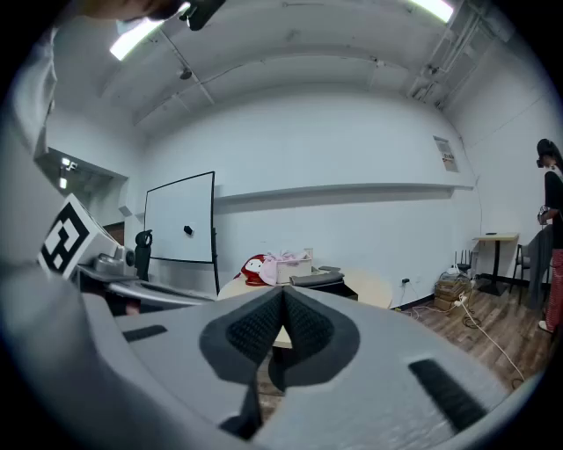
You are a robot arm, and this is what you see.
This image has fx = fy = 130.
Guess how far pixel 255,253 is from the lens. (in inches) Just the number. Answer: 53.9
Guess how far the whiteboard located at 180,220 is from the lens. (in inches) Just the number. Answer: 47.3
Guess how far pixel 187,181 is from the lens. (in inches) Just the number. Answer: 48.6
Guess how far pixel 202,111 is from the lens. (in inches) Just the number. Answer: 60.6
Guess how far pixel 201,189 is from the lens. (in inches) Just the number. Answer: 47.2
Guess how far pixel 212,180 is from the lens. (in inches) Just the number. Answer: 46.9
